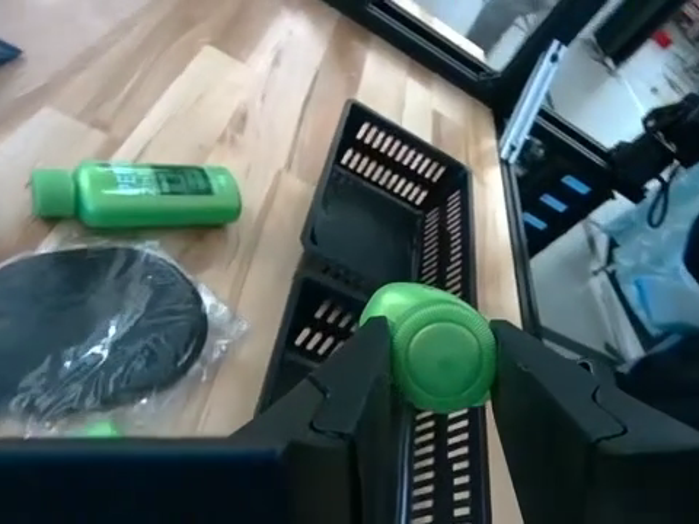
**Question:** will need to grip the green bottle located at (x=117, y=194), how wide is it
(in cm) Just the number.
**Answer:** 3.3

**Question:** Estimate depth: the green bottle located at (x=117, y=194). (in cm) Just the number.
**Answer:** 23.2

